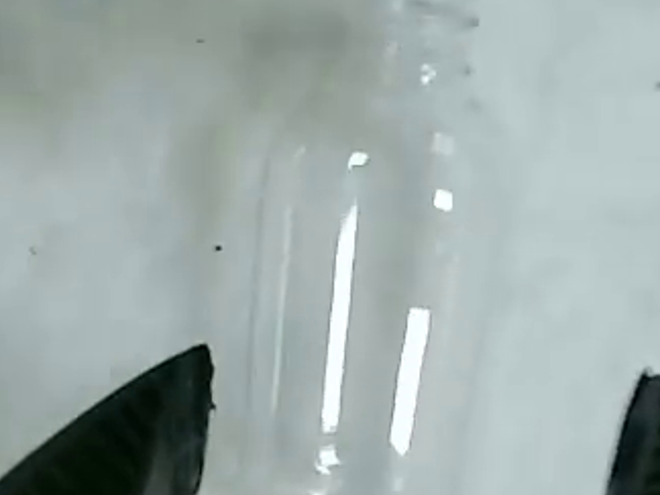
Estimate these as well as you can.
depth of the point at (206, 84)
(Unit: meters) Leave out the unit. 0.164
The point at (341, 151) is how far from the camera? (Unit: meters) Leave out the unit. 0.171
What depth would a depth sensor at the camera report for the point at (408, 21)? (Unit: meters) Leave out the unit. 0.165
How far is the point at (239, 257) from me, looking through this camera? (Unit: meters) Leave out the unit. 0.175
